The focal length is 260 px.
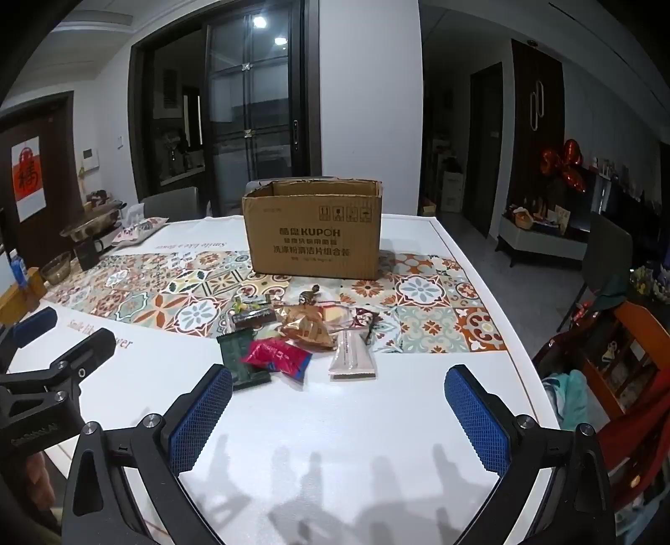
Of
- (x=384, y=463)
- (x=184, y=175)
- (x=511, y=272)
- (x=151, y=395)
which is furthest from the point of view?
(x=184, y=175)

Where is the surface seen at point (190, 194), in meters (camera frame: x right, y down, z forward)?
(-0.638, -0.406, 0.927)

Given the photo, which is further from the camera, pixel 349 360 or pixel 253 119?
pixel 253 119

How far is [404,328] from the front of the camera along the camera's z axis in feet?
1.14

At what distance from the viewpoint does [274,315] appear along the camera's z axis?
358 millimetres

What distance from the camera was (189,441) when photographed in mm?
65

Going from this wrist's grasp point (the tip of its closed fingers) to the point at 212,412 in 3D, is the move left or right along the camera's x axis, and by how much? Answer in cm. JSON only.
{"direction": "left", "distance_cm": 5.1}

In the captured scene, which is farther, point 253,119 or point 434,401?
point 253,119

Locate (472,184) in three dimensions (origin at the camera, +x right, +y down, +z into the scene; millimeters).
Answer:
(1768, -1374, 2886)

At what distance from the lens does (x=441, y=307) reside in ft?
1.26

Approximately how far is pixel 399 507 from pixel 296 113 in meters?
1.75

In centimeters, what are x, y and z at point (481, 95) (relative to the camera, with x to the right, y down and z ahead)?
(174.9, -237.0, 214.3)

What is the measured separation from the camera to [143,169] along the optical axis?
1.50m

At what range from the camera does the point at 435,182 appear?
3353mm

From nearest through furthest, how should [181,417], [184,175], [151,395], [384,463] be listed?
[181,417]
[384,463]
[151,395]
[184,175]

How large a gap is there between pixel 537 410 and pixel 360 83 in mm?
1590

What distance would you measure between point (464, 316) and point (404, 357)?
133 mm

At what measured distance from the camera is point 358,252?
42.1 cm

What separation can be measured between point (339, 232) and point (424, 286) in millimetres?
174

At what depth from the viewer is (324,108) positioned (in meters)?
1.22

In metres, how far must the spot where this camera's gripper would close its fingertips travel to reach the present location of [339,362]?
0.16

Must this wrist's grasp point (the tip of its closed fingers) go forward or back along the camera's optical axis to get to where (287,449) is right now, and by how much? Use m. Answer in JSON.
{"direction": "forward", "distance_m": 0.079}

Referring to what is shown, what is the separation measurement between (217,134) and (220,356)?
1.75 meters

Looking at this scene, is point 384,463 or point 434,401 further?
point 434,401

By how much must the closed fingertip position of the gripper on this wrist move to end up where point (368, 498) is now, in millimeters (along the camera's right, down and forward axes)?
(24, 143, 38)

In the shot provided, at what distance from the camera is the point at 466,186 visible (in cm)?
306.4

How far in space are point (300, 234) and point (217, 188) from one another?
161.9 centimetres
